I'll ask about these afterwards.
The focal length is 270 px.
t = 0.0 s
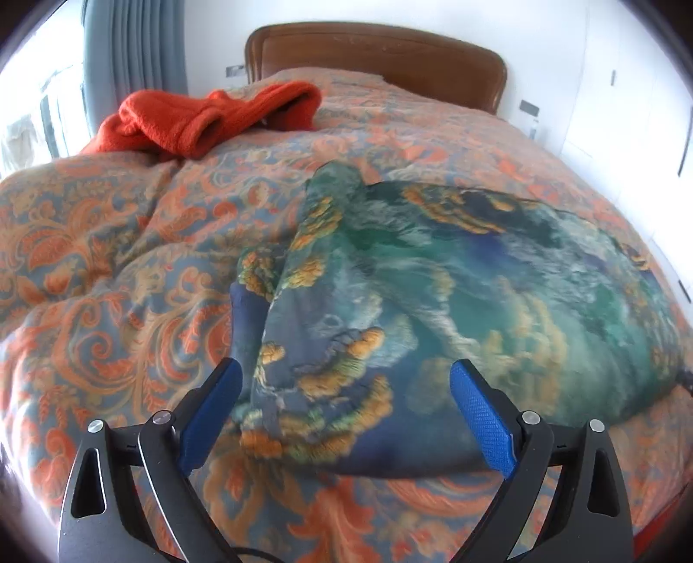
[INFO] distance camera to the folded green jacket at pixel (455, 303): 0.139 meters
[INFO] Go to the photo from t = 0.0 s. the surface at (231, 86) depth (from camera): 1.408 meters
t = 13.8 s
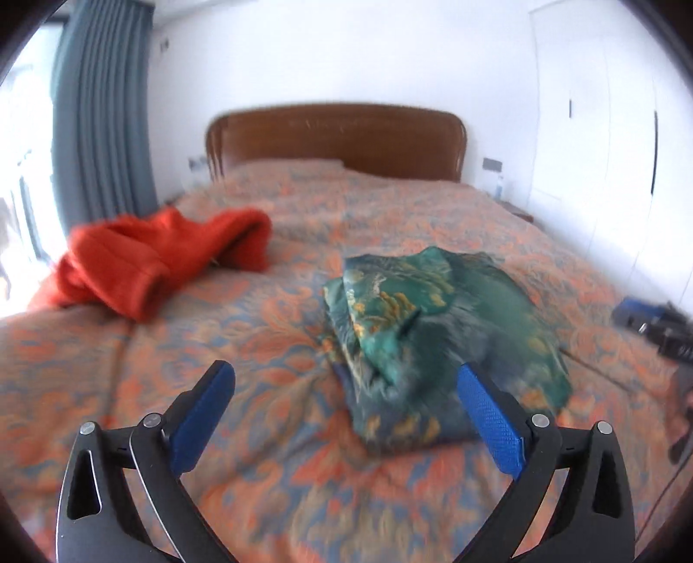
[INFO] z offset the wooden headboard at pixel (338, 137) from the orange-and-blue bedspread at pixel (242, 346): 1.090 meters
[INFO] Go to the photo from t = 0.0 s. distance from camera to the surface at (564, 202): 0.421 meters
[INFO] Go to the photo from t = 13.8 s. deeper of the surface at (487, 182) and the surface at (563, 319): The surface at (487, 182)
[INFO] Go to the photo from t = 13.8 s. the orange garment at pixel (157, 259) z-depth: 0.400 meters
